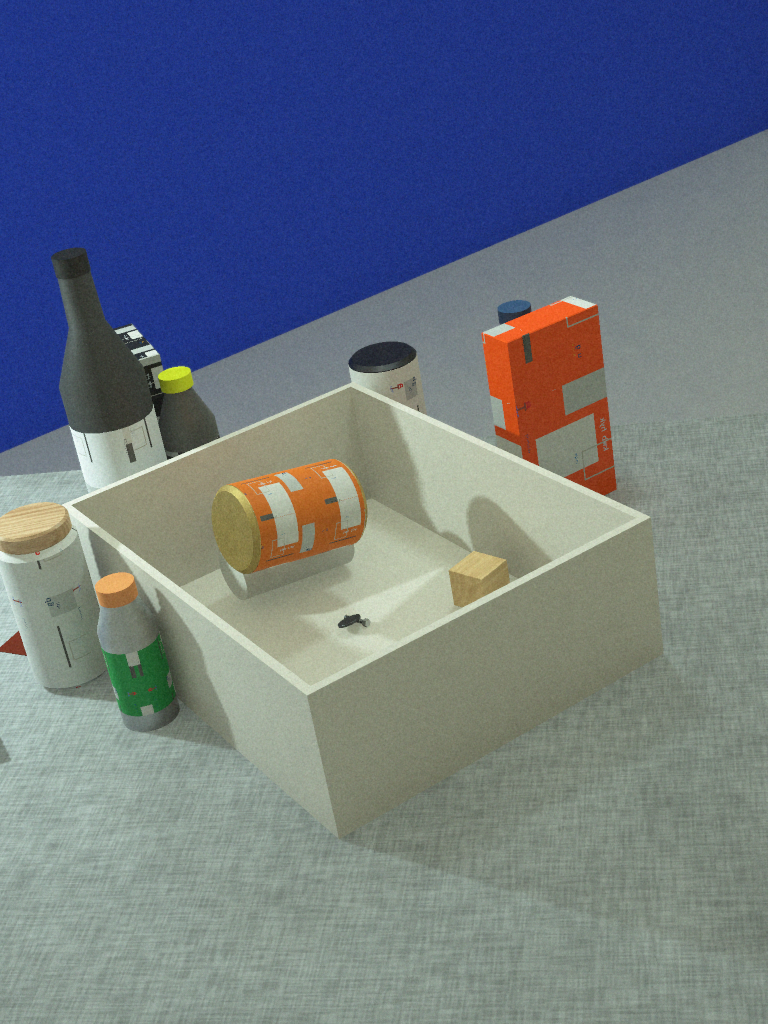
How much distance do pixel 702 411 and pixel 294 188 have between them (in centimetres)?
133.8

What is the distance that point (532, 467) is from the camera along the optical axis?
1.25 meters

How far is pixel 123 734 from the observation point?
123.1 centimetres

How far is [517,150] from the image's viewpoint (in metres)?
4.61

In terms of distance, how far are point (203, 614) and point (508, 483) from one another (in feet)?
0.96

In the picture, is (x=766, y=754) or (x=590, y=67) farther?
(x=590, y=67)

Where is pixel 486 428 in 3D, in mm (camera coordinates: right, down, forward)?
(232, -189, 3576)

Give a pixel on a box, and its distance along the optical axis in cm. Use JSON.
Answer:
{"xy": [553, 392], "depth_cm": 136.8}

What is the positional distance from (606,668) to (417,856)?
22.2cm

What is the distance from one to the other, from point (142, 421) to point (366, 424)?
20.7 cm

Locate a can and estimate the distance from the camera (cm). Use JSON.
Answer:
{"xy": [288, 515], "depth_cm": 125.9}

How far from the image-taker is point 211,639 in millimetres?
1137

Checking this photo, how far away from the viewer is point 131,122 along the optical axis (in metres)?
3.85

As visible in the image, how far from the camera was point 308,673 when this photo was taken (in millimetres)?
1258

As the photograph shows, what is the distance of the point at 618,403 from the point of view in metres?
3.58

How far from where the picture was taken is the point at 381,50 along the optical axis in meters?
4.23

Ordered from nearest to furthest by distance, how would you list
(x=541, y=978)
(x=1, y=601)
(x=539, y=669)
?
(x=541, y=978) → (x=539, y=669) → (x=1, y=601)

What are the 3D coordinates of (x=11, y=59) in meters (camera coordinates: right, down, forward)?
(-0.854, -1.037, 3.625)

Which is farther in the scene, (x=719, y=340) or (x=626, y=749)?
(x=719, y=340)
